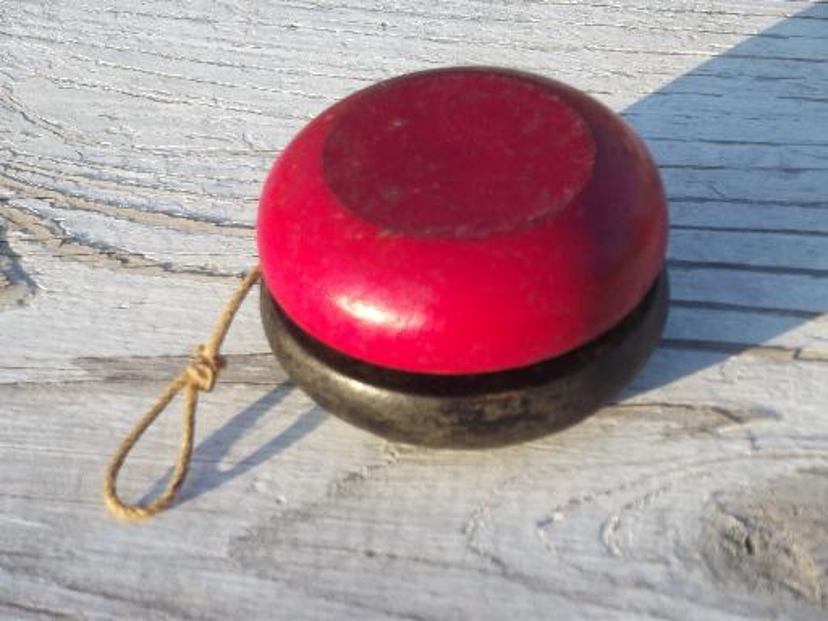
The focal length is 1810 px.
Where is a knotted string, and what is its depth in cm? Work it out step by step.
Pixel: (191, 390)
Edges: (120, 516), (256, 267)
Size in pixels = sqrt((256 - 120)**2 + (516 - 267)**2) = 284 px
True size ~ 4.2 cm
Distance from the camera = focal length * true size / size in pixels = 1810 * 4.2 / 284 = 26.8 cm
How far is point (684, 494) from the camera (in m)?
0.254
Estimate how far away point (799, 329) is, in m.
0.281
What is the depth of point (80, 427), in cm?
26.9
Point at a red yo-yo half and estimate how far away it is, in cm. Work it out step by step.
Pixel: (464, 256)
Edges: (264, 272), (665, 240)
Size in pixels = sqrt((665 - 264)**2 + (272 - 240)**2) = 402 px
True size ~ 5.5 cm
Distance from the camera = focal length * true size / size in pixels = 1810 * 5.5 / 402 = 24.8 cm
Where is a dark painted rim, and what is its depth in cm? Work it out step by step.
Pixel: (471, 393)
Edges: (306, 390), (646, 361)
Size in pixels = sqrt((646 - 306)**2 + (390 - 361)**2) = 341 px
True size ~ 4.7 cm
Distance from the camera = focal length * true size / size in pixels = 1810 * 4.7 / 341 = 24.9 cm
